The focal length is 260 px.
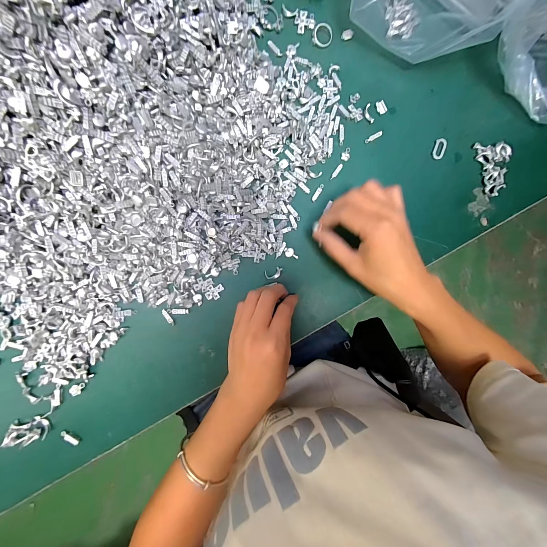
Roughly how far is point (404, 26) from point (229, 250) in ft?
1.050

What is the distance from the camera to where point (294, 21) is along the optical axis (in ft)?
0.964

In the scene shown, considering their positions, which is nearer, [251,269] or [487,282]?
[251,269]

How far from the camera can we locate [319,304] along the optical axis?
0.307 m

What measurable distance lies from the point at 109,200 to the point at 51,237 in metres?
0.069

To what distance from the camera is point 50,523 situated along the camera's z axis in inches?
37.78

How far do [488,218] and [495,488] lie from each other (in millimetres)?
289

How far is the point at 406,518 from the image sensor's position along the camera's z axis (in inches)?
6.41

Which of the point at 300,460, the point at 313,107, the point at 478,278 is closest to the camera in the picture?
the point at 300,460

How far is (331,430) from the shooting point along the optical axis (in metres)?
0.221

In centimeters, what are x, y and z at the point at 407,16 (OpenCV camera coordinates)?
(15.0, -28.8, 29.5)

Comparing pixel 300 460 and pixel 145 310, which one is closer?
pixel 300 460

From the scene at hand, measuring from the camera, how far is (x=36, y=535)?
960 millimetres

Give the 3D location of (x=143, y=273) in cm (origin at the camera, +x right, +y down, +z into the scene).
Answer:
(-13.7, 0.0, 28.0)

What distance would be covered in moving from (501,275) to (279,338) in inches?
52.53

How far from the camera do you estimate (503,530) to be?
0.473 ft

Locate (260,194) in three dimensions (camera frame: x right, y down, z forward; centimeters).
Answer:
(-1.4, -8.7, 29.0)

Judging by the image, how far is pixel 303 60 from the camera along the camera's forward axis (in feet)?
0.968

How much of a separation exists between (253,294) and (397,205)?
163 mm

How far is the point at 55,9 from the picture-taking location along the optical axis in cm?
19.3

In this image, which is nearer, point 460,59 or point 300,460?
point 300,460

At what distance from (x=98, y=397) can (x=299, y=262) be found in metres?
0.266

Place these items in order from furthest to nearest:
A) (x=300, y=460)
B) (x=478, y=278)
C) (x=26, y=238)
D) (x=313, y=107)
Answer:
(x=478, y=278)
(x=313, y=107)
(x=26, y=238)
(x=300, y=460)
